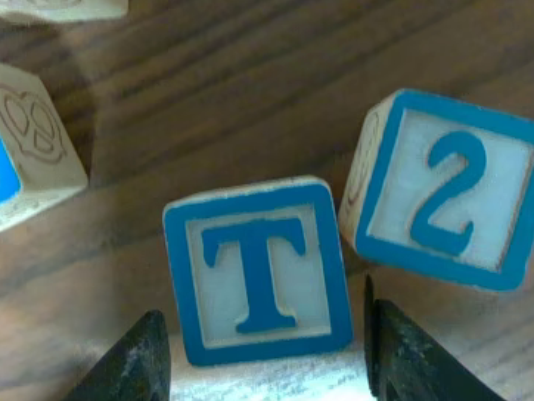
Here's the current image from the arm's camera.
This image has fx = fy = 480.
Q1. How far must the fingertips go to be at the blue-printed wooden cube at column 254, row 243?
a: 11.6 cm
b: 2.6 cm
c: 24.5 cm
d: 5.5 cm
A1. b

